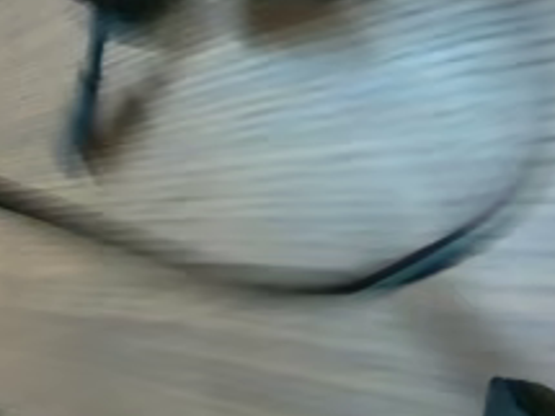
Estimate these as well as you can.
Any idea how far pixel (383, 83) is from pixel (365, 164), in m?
approx. 0.015 metres

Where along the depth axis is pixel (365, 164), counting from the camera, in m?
approx. 0.161 metres

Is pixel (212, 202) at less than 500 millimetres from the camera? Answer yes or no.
yes

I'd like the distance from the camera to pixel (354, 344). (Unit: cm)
approx. 16.8 centimetres

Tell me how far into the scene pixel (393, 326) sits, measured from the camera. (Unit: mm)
approx. 161 millimetres

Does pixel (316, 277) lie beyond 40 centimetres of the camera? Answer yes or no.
no

